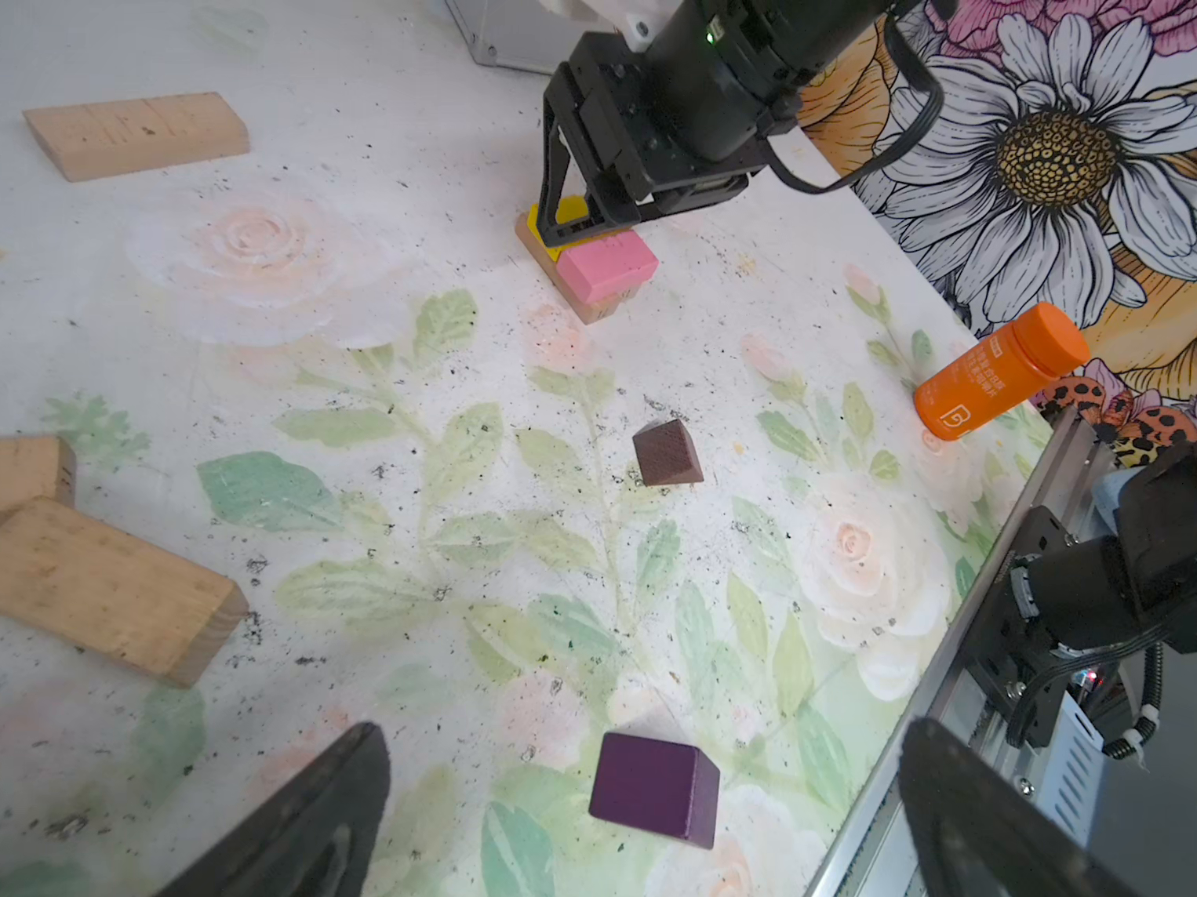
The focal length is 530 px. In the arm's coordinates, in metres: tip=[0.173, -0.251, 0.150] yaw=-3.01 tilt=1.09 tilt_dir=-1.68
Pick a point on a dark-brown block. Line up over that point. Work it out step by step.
Dark-brown block: at (663, 445)
Where the gripper would land: (490, 792)
Gap right in the picture ≈ 0.068 m
Gap up in the picture ≈ 0.155 m
Picture right, in the arm's axes = (cos(yaw), sin(yaw)) = (cos(-3.01), sin(-3.01)) = (-0.991, -0.131)
Picture up, in the arm's axes = (-sin(yaw), cos(yaw)) = (0.131, -0.991)
Move = gap right · picture right + gap up · picture up = 0.068 · (-0.991, -0.131) + 0.155 · (0.131, -0.991) = (-0.047, -0.163) m
New position = tip + move = (0.173, -0.251) + (-0.047, -0.163) = (0.126, -0.414) m
Distance to move = √((-0.047)² + (-0.163)²) = 0.170 m
Lined up to begin with (within 0.02 m)? 0.170 ≥ 0.02, so no
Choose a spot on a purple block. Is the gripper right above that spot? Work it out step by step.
Purple block: at (659, 778)
Where the gripper would land: (490, 792)
Gap right in the picture ≈ 0.061 m
Gap up in the picture ≈ 0.004 m
Picture right, in the arm's axes = (cos(yaw), sin(yaw)) = (cos(-3.01), sin(-3.01)) = (-0.991, -0.131)
Picture up, in the arm's axes = (-sin(yaw), cos(yaw)) = (0.131, -0.991)
Move = gap right · picture right + gap up · picture up = 0.061 · (-0.991, -0.131) + 0.004 · (0.131, -0.991) = (-0.060, -0.012) m
New position = tip + move = (0.173, -0.251) + (-0.060, -0.012) = (0.113, -0.263) m
Distance to move = √((-0.060)² + (-0.012)²) = 0.061 m
Lined up (within 0.02 m)? 0.061 ≥ 0.02, so no
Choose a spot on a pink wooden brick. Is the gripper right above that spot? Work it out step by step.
Pink wooden brick: at (606, 266)
Where the gripper would land: (490, 792)
Gap right in the picture ≈ 0.023 m
Gap up in the picture ≈ 0.250 m
Picture right, in the arm's axes = (cos(yaw), sin(yaw)) = (cos(-3.01), sin(-3.01)) = (-0.991, -0.131)
Picture up, in the arm's axes = (-sin(yaw), cos(yaw)) = (0.131, -0.991)
Move = gap right · picture right + gap up · picture up = 0.023 · (-0.991, -0.131) + 0.250 · (0.131, -0.991) = (0.010, -0.251) m
New position = tip + move = (0.173, -0.251) + (0.010, -0.251) = (0.183, -0.502) m
Distance to move = √(0.010² + (-0.251)²) = 0.251 m
Lined up (within 0.02 m)? 0.251 ≥ 0.02, so no
